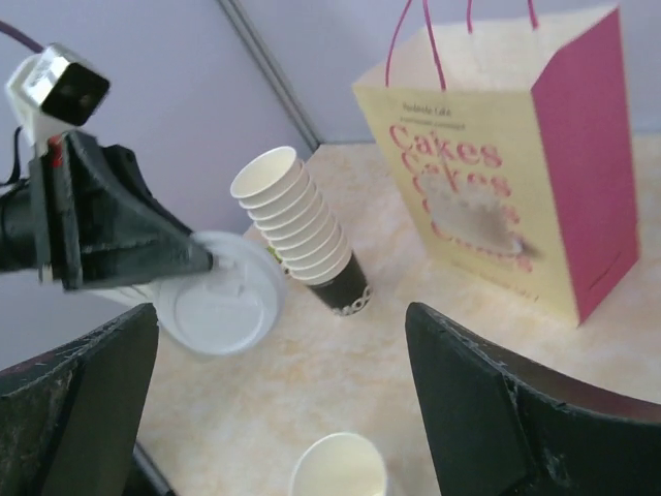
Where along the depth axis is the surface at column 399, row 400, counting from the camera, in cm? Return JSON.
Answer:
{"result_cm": 51}
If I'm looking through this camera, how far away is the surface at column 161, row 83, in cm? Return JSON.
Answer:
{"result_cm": 84}
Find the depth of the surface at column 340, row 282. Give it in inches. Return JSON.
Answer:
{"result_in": 23}
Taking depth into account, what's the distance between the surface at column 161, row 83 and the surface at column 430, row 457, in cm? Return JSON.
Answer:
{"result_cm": 78}
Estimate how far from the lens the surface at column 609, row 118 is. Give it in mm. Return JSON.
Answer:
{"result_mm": 384}
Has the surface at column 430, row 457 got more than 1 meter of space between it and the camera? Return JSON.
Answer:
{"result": false}
